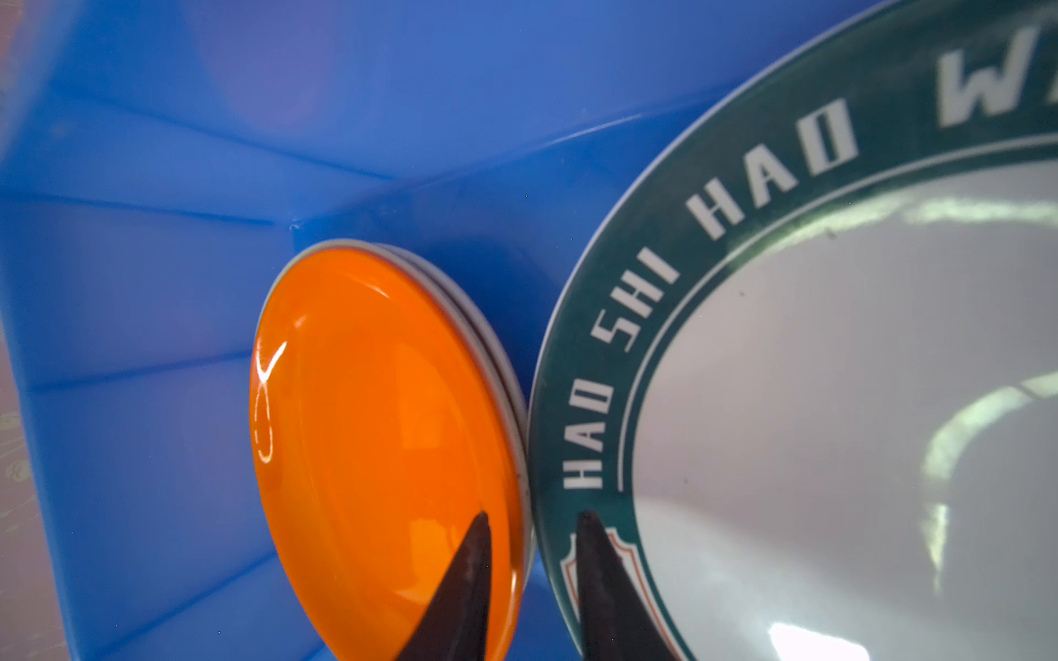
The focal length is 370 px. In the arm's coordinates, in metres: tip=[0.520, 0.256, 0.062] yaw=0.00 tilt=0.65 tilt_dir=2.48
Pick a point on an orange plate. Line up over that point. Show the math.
Orange plate: pixel (383, 430)
Spot straight below the gripper: (551, 507)
Gap right in the picture ≈ -0.081 m
Gap up in the picture ≈ 0.004 m
Picture right, in the arm's axes = (cos(yaw), sin(yaw)) = (cos(0.00), sin(0.00)) = (1.000, 0.000)
Picture up, in the arm's axes = (-sin(yaw), cos(yaw)) = (0.000, 1.000)
Move = gap right × picture right + gap up × picture up = -0.081 × (1.000, 0.000) + 0.004 × (0.000, 1.000) = (-0.081, 0.004) m
New position = tip + move = (0.520, 0.256) + (-0.081, 0.004) = (0.439, 0.260) m
Length of the move = √((-0.081)² + 0.004²) = 0.081 m
Lined up to begin with (within 0.02 m)? 0.081 ≥ 0.02, so no
